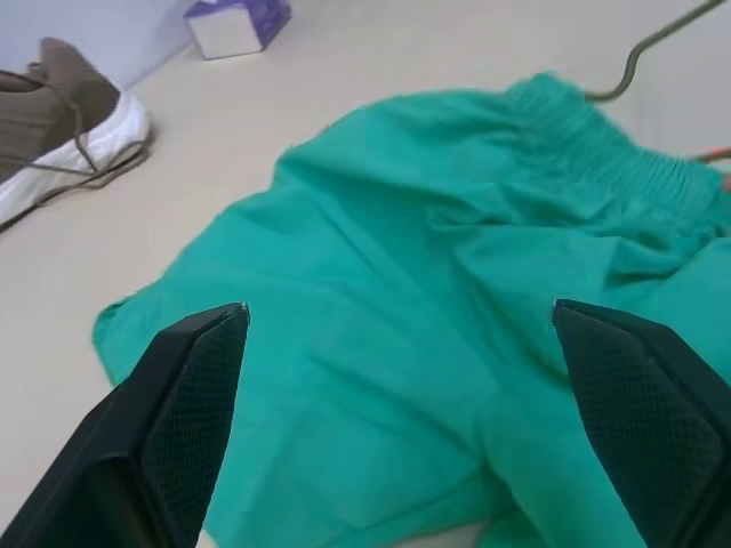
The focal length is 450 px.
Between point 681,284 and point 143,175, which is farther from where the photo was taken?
point 143,175

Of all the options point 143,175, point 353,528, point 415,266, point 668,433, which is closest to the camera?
point 668,433

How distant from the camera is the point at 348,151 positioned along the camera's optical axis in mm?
228

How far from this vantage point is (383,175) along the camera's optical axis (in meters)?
0.219

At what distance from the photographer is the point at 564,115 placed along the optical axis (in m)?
0.242

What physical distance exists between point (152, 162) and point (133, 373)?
1.354 feet

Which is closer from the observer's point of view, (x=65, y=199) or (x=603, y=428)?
(x=603, y=428)

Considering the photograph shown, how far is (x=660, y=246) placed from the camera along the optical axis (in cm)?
19.4

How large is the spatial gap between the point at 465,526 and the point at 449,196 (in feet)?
0.445

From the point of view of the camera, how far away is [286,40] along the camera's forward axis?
54.0 centimetres

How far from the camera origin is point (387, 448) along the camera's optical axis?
174 millimetres

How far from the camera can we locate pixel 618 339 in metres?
0.078

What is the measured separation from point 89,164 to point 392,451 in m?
0.404

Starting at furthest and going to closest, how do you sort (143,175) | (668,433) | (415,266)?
(143,175) > (415,266) > (668,433)

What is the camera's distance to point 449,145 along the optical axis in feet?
0.775

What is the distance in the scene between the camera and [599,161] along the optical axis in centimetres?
23.1

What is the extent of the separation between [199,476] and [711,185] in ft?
0.788

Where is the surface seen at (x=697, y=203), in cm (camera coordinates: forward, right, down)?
(20.1, 15.0, -3.3)

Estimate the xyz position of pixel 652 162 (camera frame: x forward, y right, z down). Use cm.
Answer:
(22.7, 14.6, -5.8)

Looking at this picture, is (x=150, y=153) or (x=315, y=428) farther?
(x=150, y=153)

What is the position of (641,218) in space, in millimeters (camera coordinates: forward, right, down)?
(203, 125, -26)

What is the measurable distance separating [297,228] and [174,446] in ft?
0.589
